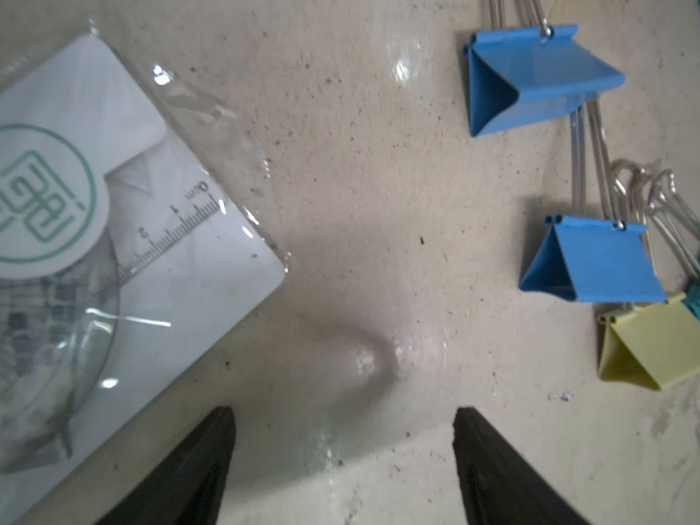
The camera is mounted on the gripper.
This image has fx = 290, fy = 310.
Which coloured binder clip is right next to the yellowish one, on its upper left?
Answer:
A blue one
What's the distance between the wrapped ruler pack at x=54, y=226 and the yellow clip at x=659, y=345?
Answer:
~22.8 cm
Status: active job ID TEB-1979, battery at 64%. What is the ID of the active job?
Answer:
TEB-1979
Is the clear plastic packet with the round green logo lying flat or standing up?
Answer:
Lying flat
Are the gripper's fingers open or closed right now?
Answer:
Open
